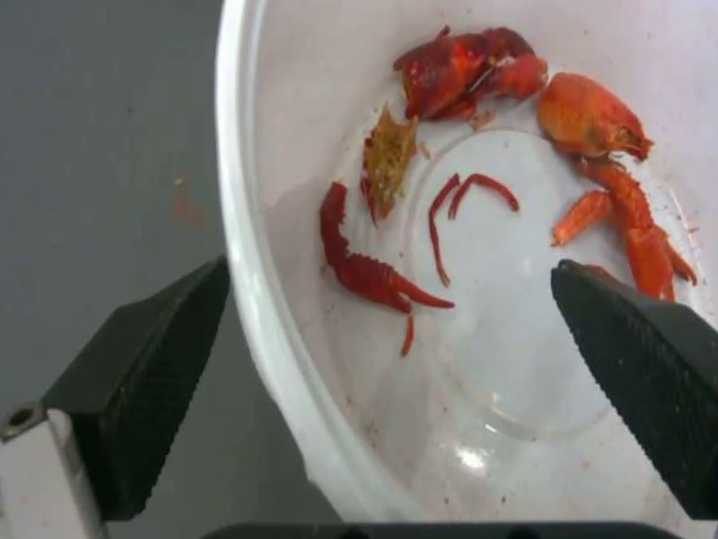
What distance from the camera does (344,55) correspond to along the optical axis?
5.78 inches

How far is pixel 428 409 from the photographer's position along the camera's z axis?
0.153 meters

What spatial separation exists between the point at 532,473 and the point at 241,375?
4.66 inches

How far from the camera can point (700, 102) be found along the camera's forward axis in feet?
0.555

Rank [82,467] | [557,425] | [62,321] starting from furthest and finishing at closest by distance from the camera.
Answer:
[557,425], [62,321], [82,467]

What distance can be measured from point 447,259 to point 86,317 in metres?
0.141

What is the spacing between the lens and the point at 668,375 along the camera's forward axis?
79mm

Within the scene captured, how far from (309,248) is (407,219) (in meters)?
0.045

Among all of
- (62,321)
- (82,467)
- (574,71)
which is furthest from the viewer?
(574,71)

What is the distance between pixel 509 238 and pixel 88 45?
200 millimetres

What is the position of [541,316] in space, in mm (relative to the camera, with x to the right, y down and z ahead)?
(81, 15, 171)

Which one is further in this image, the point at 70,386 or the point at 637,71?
the point at 637,71

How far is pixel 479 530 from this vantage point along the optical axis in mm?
50

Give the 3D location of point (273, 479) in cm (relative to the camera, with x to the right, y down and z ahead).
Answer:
(-3.0, 5.5, 13.4)

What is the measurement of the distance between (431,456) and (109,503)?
0.110 metres

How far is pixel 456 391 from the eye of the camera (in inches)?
6.16

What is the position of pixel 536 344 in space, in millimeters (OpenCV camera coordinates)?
(77, 24, 167)

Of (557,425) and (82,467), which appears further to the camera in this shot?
(557,425)

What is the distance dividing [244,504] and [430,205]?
115 millimetres

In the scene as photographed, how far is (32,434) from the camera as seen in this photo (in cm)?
6.1

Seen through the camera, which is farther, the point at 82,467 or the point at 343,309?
the point at 343,309

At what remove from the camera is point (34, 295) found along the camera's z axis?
0.136m

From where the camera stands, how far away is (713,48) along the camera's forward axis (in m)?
0.162
